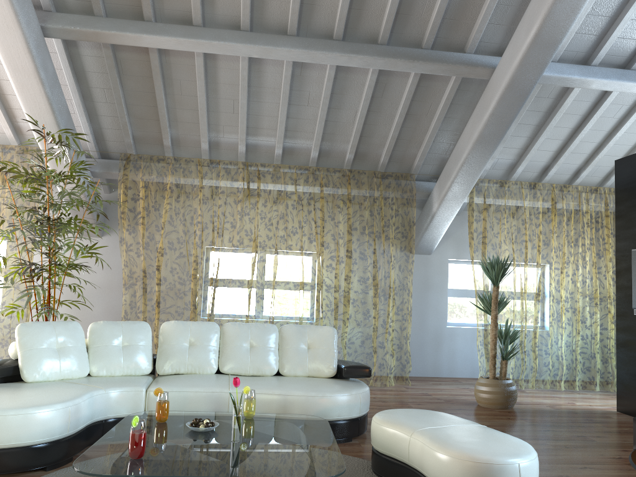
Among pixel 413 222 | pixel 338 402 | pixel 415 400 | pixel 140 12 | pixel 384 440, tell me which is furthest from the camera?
pixel 413 222

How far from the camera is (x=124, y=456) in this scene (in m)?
2.49

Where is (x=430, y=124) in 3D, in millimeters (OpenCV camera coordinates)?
(1264, -1285, 6209)

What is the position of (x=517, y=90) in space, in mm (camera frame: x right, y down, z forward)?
(1815, -1345, 5023)

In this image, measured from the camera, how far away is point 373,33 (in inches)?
203

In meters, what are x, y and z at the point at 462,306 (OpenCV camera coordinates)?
(2.03, 0.96, 7.74)

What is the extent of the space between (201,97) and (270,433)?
12.5 ft

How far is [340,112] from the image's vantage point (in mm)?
6015

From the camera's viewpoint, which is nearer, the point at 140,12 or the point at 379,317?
the point at 140,12

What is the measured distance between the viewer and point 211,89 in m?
5.71

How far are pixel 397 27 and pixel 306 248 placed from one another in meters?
7.66

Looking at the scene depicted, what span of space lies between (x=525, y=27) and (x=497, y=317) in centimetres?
276

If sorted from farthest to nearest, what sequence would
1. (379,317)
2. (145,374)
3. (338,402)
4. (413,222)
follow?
(413,222) → (379,317) → (145,374) → (338,402)

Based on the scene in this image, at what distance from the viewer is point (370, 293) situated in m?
12.0

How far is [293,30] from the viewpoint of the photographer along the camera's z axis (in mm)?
5027

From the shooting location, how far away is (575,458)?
3.85 metres

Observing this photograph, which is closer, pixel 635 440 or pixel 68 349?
pixel 635 440

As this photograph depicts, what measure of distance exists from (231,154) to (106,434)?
14.0 feet

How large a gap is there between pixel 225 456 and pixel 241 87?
3.98 m

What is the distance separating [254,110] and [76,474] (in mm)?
4026

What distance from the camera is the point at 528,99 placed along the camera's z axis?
5820mm

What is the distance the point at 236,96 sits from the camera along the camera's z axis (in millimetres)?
5793

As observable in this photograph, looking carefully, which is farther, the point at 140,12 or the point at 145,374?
the point at 140,12
